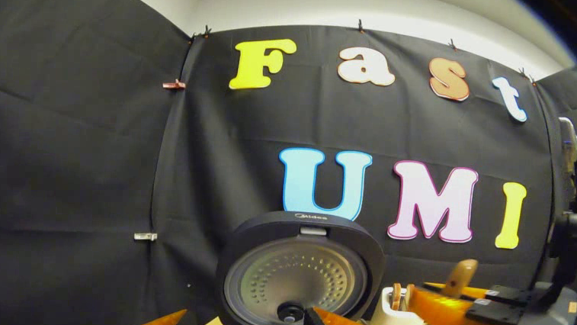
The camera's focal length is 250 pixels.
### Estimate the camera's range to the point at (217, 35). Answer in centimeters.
114.1 cm

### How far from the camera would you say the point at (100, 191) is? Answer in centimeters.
61.9 cm

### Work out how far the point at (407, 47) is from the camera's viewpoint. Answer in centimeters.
94.4 cm

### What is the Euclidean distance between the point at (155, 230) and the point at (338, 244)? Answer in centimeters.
82.2 cm

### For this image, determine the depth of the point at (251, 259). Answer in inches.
11.0 in

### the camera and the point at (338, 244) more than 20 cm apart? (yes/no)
yes

